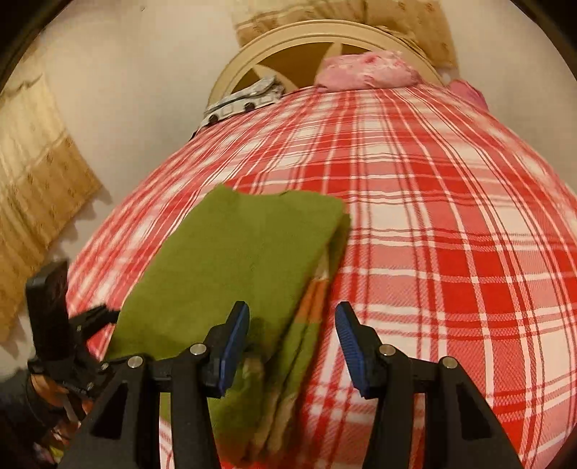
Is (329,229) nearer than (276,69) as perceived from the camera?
Yes

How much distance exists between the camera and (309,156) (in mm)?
388

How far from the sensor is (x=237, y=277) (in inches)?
7.54

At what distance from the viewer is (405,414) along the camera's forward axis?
4.3cm

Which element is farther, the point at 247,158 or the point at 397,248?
the point at 247,158

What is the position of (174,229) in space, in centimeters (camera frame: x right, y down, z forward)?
(-21.1, -3.6, 36.4)

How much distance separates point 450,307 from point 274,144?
502 mm

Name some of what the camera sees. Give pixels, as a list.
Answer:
- round headboard [288, 40]

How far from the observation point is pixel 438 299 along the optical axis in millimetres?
145

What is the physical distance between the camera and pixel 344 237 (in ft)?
0.727

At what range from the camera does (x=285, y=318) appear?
15.5 cm

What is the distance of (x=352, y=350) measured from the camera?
0.277ft

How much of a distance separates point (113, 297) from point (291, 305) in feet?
1.115

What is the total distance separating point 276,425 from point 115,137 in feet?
7.038

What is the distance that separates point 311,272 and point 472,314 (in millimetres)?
141

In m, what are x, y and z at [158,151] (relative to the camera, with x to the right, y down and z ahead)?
(-1.279, -0.940, 1.712)

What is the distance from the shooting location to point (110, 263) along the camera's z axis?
38.9cm

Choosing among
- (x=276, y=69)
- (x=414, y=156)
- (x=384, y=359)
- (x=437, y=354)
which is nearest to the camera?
(x=384, y=359)
